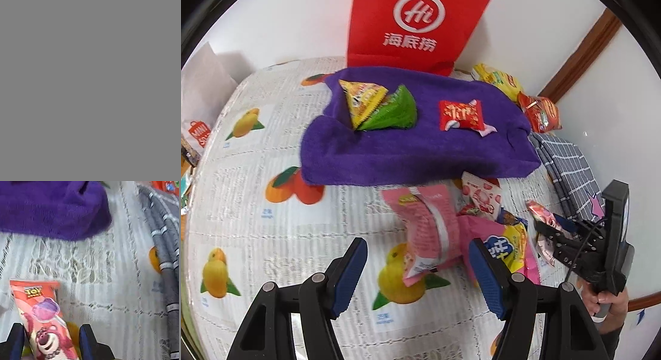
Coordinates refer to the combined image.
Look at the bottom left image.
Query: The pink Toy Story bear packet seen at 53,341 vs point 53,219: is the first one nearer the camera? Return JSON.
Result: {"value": true}
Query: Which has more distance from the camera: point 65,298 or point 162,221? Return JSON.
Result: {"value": "point 162,221"}
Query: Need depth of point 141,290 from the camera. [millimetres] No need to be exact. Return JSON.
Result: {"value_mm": 164}
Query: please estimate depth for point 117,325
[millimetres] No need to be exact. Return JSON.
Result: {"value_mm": 142}
